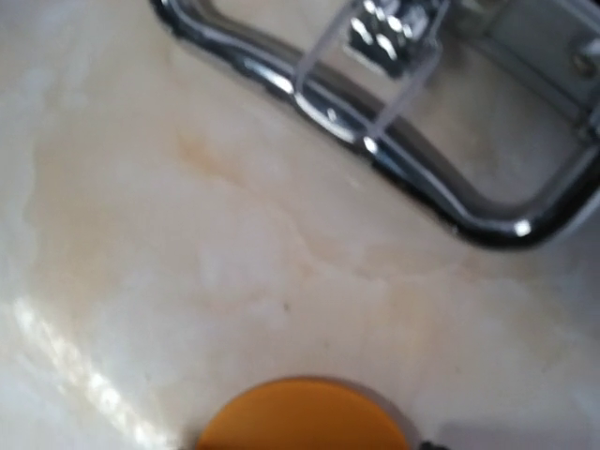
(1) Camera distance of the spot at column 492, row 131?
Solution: The scene depth at the spot at column 492, row 131 is 0.100 metres.
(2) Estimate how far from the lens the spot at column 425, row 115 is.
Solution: The spot at column 425, row 115 is at a depth of 0.100 metres.
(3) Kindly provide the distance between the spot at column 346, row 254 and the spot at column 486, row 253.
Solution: The actual distance between the spot at column 346, row 254 and the spot at column 486, row 253 is close to 0.031 metres.
